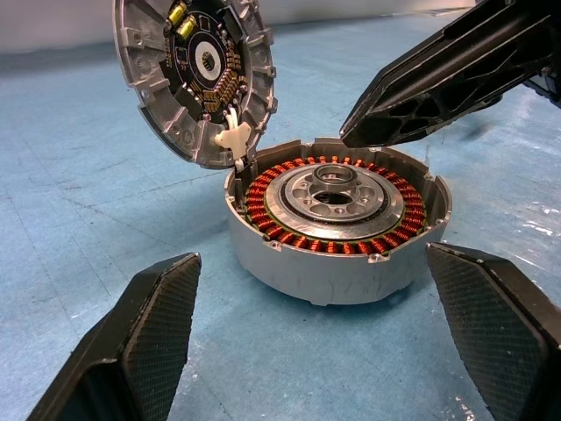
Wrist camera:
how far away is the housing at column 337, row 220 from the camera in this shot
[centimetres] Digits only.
13.3
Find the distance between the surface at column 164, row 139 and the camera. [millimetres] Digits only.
123
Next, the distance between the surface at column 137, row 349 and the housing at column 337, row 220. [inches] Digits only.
3.5
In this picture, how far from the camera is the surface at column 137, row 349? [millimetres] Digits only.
64
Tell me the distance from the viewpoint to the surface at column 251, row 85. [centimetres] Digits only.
16.4
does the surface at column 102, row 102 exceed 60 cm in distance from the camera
nope
